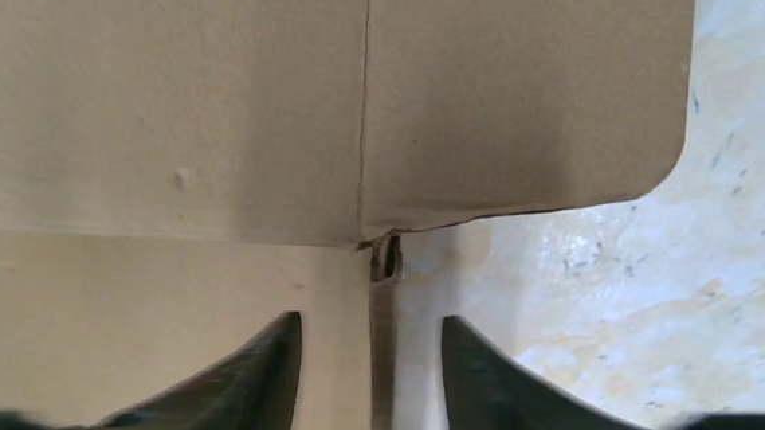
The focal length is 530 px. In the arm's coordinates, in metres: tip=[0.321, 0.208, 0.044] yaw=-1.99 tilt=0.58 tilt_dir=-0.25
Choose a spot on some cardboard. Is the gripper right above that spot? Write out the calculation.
Cardboard: pixel (509, 106)
Going straight down, the gripper lands at: (377, 295)
Offset right in the image ≈ 0.031 m
Offset up in the image ≈ 0.062 m
Image right, in the arm's axes = (cos(yaw), sin(yaw)) = (cos(-1.99), sin(-1.99)) = (-0.407, -0.913)
Image up, in the arm's axes = (-sin(yaw), cos(yaw)) = (0.913, -0.407)
Move = offset right × image right + offset up × image up = 0.031 × (-0.407, -0.913) + 0.062 × (0.913, -0.407) = (0.044, -0.054) m
New position = tip + move = (0.321, 0.208) + (0.044, -0.054) = (0.365, 0.154) m
Length of the move = √(0.044² + (-0.054)²) = 0.070 m
Lined up (within 0.02 m)? 0.070 ≥ 0.02, so no
